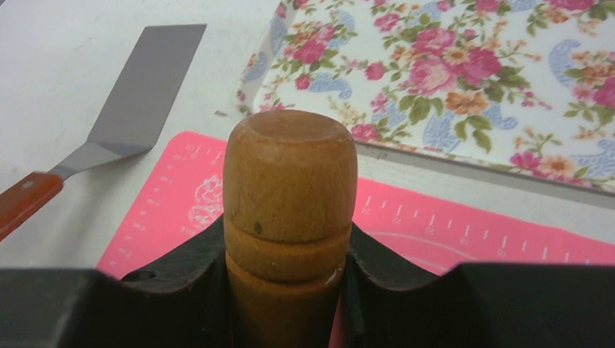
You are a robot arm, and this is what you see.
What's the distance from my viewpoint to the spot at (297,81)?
Roughly 28.1 cm
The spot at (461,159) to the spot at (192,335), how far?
Roughly 19.1 cm
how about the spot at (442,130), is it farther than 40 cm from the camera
Nope
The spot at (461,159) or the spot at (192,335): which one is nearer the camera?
The spot at (192,335)
